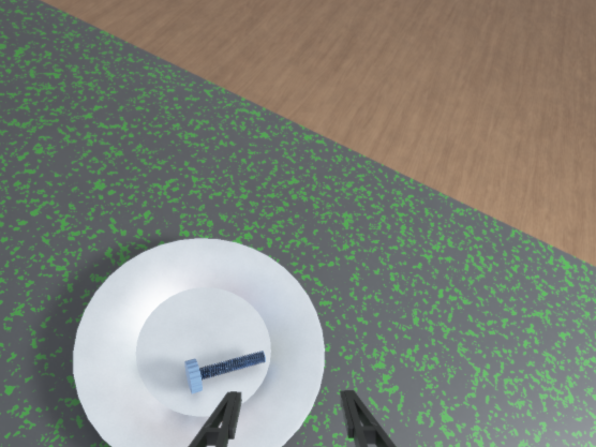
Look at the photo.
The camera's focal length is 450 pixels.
Between the point at [490, 118] and the plate near [206, 325], the nearer to the camera turns out to be the plate near [206, 325].
Between the point at [562, 417] and the bolt near [219, 369], the one that lies farther from the camera is the point at [562, 417].
The Euclidean distance from the point at [106, 2] to the plate near [206, 325] measures 1.8 m.
The vector from the point at [139, 18] to the bolt near [219, 369] has a length of 1.7 m.
The distance from the camera to the point at [473, 242] is 0.4 m.
By my estimate, the point at [577, 138] is 1.9 m from the camera.
The distance between the lens and the point at [403, 106] is 1.7 m.
Between the point at [490, 118] and the point at [473, 242], the distance is 1.6 m.
